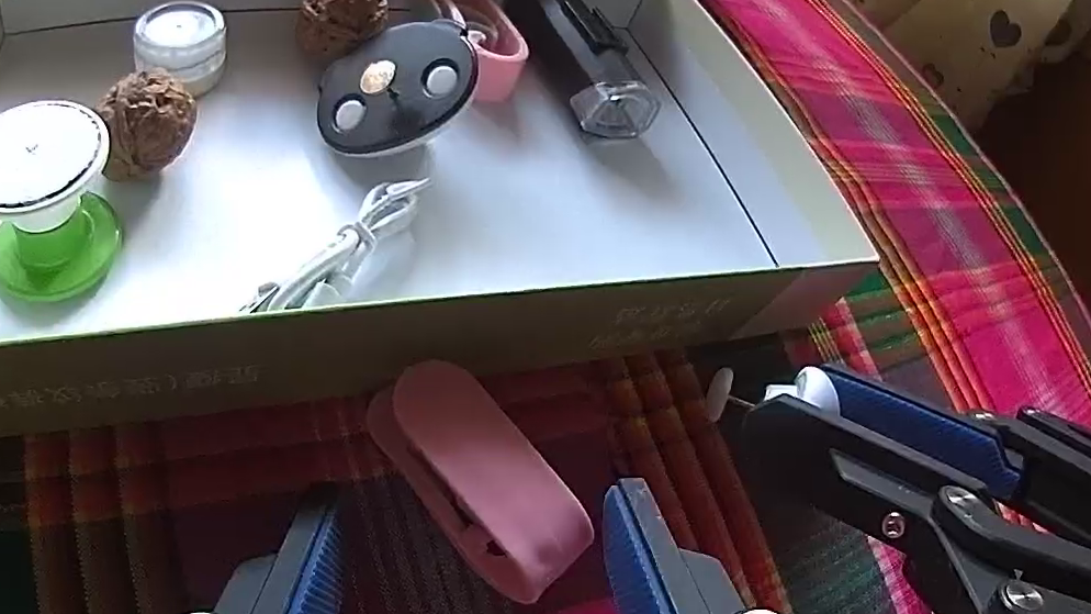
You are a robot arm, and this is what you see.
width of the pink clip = 0.9 inches.
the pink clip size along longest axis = 1.9 inches.
